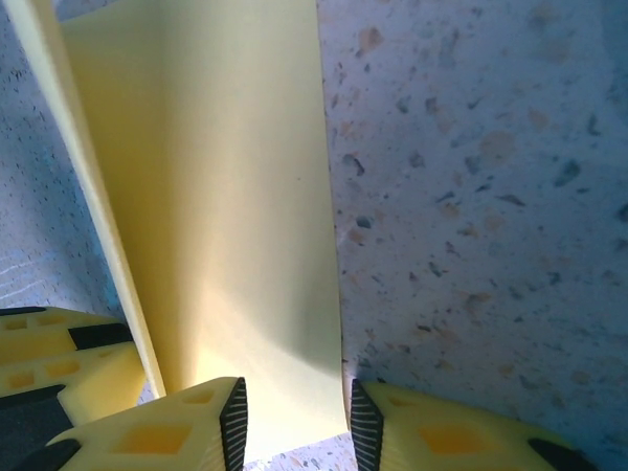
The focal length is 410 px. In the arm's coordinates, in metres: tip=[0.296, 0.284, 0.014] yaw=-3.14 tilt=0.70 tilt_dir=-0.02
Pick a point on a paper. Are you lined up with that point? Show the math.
Paper: at (221, 199)
Going straight down, the gripper lands at: (321, 377)
Error right in the image ≈ -0.030 m
Error up in the image ≈ 0.039 m
Image right, in the arm's axes = (cos(yaw), sin(yaw)) = (cos(-3.14), sin(-3.14)) = (-1.000, -0.002)
Image up, in the arm's axes = (-sin(yaw), cos(yaw)) = (0.002, -1.000)
Move = error right × image right + error up × image up = -0.030 × (-1.000, -0.002) + 0.039 × (0.002, -1.000) = (0.030, -0.039) m
Goal = tip + move = (0.296, 0.284) + (0.030, -0.039) = (0.326, 0.245) m
Length of the move = √(0.030² + (-0.039)²) = 0.049 m
Lined up (within 0.02 m)? 0.049 ≥ 0.02, so no
